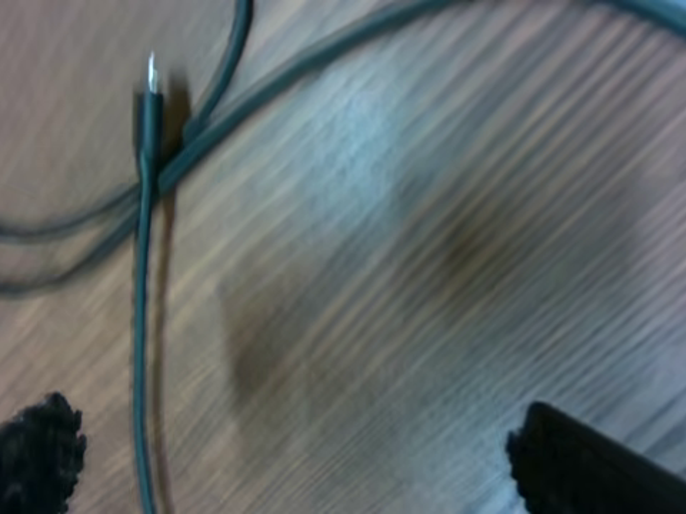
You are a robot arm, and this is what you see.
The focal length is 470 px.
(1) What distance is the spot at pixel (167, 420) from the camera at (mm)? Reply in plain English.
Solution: Looking through the camera, the spot at pixel (167, 420) is about 168 millimeters away.
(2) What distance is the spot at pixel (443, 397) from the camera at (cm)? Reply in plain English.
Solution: Seen from the camera, the spot at pixel (443, 397) lies at a depth of 15.0 centimeters.
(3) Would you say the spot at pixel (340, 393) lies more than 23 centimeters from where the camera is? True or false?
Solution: false
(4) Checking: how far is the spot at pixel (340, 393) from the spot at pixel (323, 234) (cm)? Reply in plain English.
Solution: The distance of the spot at pixel (340, 393) from the spot at pixel (323, 234) is about 5.4 centimeters.
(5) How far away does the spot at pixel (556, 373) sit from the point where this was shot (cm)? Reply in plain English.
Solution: From the viewpoint of this photo, the spot at pixel (556, 373) is 14.4 centimeters away.
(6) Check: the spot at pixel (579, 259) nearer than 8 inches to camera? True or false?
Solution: true
